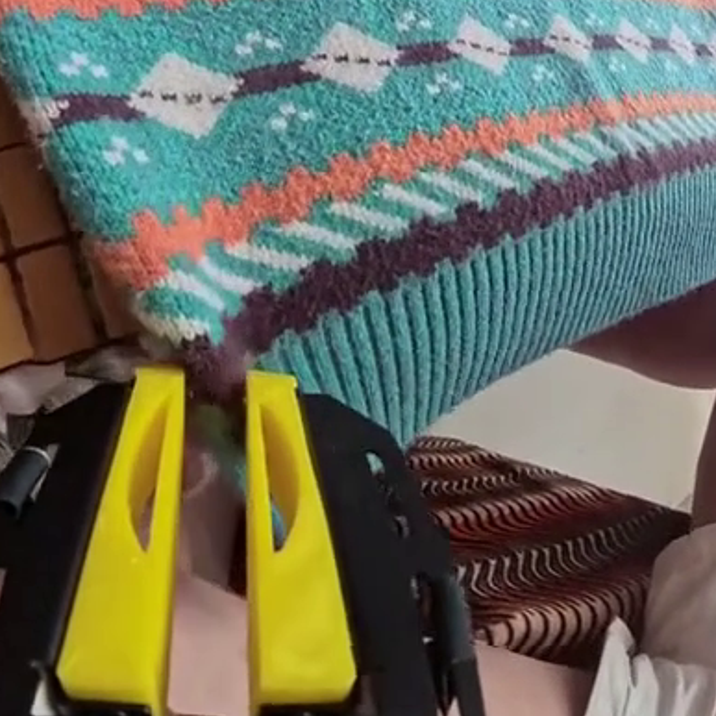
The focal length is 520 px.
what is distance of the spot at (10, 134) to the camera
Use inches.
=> Its depth is about 6.0 in.
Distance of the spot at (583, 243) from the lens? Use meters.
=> Somewhere near 0.266 m.
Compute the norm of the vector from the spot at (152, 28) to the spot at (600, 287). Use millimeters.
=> Close to 259 mm.
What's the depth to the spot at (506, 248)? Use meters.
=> 0.237 m from the camera.
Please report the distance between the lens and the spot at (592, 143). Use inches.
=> Close to 10.6 in.
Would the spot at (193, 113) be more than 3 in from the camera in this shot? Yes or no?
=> yes
